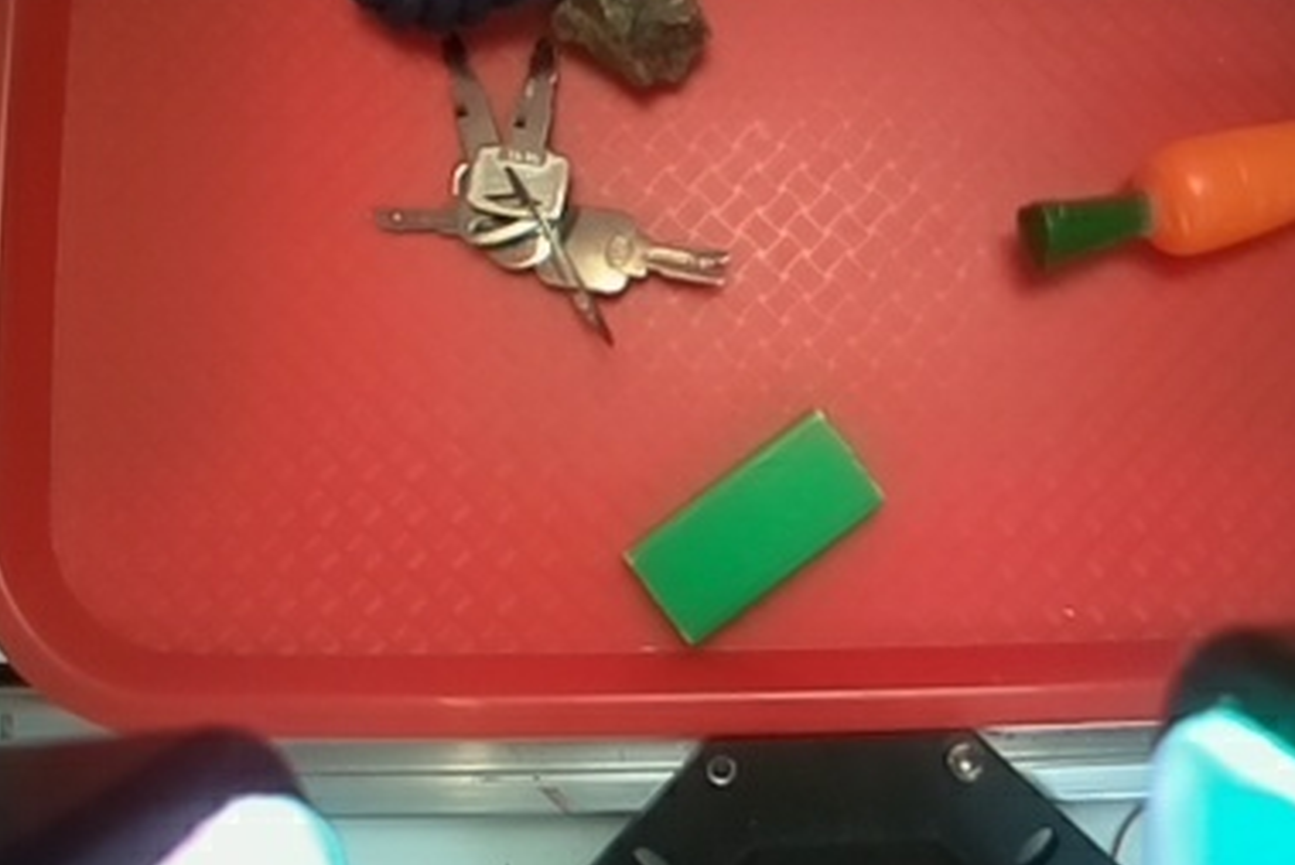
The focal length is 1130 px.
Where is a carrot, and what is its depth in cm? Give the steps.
Pixel: (1245, 186)
Opposite edges: (1226, 133), (1253, 242)
Apparent size = √((1253 − 1226)² + (242 − 133)²) = 112 px
Physical size ≈ 2.9 cm
Distance = focal length × physical size ÷ apparent size = 1130 × 2.9 ÷ 112 = 29.3 cm
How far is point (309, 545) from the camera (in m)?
0.29
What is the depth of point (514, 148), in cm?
28.9
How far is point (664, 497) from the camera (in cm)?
29.0
